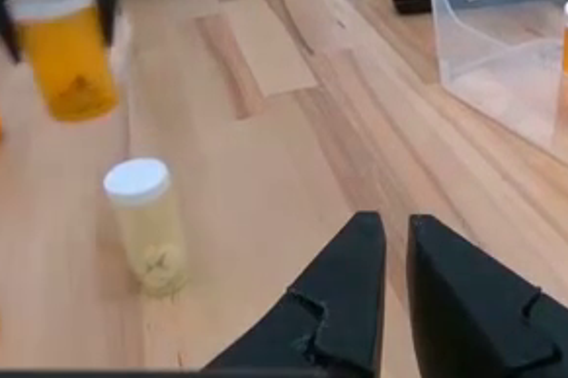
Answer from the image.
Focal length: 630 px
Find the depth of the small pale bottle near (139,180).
0.274 meters.

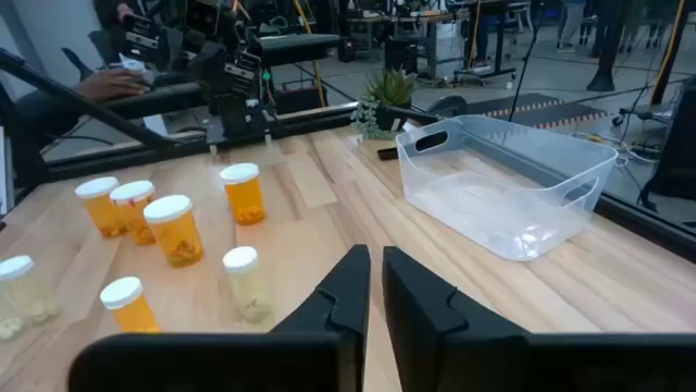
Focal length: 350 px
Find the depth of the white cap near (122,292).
0.258 meters.

